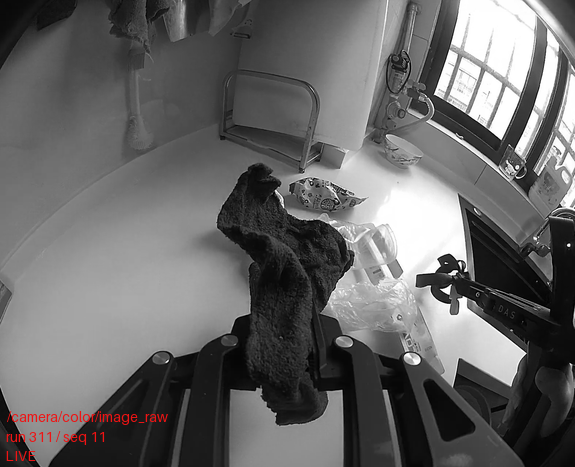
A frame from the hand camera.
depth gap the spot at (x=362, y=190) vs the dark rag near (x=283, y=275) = 0.312m
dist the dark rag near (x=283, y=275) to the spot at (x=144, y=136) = 0.358m
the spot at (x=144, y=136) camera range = 0.293m
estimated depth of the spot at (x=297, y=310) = 0.085m
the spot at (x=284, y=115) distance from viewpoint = 0.363m
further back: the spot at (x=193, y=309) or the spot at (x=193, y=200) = The spot at (x=193, y=200)
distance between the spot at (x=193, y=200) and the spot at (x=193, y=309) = 0.175m
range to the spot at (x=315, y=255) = 0.126m
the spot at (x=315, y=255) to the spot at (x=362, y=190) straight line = 0.323m
